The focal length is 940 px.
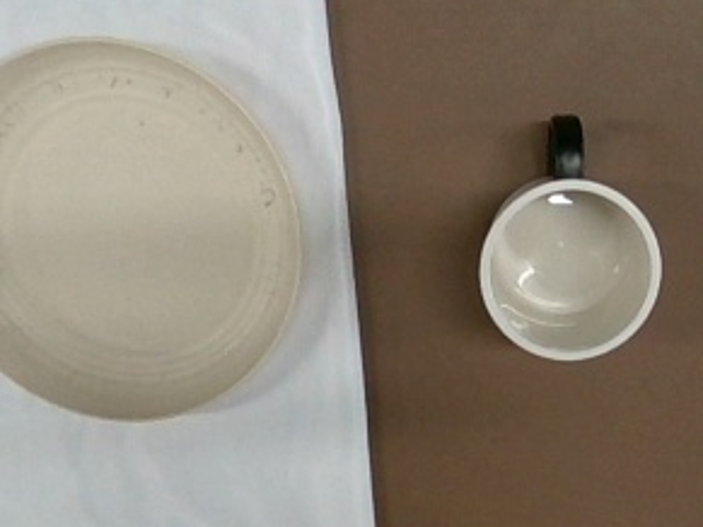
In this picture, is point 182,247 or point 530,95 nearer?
point 530,95

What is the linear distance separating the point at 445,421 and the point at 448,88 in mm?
205

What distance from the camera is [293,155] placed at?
22.49 inches

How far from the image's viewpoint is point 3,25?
1.913 ft

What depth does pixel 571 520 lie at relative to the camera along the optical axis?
590mm

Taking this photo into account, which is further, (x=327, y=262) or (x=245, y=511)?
(x=245, y=511)

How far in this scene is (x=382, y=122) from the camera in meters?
0.564

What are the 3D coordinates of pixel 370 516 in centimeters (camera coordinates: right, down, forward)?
(1.3, 16.7, 60.8)

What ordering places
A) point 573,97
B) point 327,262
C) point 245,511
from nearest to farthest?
point 573,97, point 327,262, point 245,511

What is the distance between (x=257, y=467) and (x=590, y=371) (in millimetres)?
225

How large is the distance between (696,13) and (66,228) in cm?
39.1

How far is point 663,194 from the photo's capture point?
0.546m

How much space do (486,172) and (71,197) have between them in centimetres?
24.9

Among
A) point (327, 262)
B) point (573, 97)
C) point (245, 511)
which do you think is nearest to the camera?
point (573, 97)

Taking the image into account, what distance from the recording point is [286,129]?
570mm

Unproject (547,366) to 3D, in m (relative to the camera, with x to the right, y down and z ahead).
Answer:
(0.123, 0.064, 0.575)

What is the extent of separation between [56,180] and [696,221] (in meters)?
0.383

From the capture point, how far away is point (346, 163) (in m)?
0.572

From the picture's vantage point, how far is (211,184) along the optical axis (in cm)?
57.7

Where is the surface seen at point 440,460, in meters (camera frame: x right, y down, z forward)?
(0.058, 0.128, 0.597)

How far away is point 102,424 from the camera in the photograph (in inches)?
24.47

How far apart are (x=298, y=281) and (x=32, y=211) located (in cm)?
16.6
